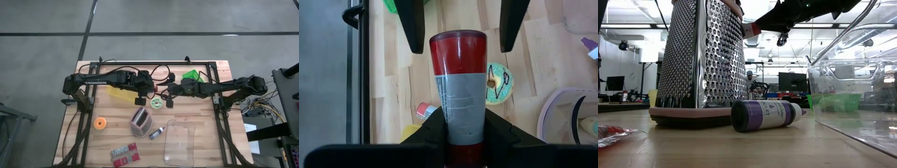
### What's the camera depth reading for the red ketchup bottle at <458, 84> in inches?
It's 3 inches away.

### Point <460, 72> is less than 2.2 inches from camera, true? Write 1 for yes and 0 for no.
0

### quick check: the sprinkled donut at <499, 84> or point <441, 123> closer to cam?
Looks like point <441, 123>.

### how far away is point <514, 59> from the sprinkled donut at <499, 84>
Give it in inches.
That's roughly 3 inches.

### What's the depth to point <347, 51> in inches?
Around 65 inches.

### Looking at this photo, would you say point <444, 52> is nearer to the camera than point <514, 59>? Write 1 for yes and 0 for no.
1

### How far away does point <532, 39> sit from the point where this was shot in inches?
Looks like 12 inches.

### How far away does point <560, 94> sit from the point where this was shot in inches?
It's 10 inches away.

